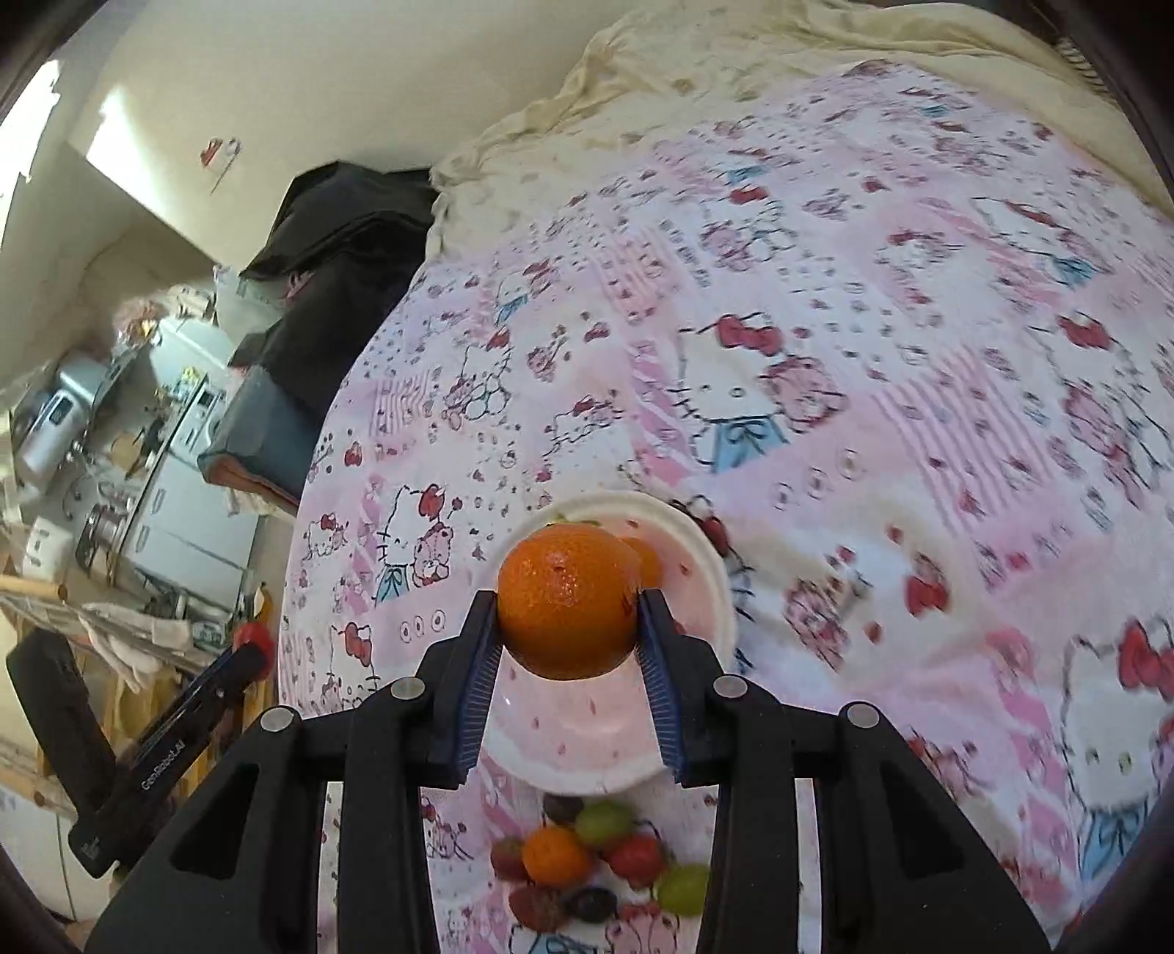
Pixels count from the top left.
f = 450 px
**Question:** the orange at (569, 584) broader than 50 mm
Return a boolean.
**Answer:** False

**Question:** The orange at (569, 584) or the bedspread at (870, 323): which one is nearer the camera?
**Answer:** The orange

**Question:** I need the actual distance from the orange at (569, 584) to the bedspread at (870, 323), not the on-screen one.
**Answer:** 279 mm

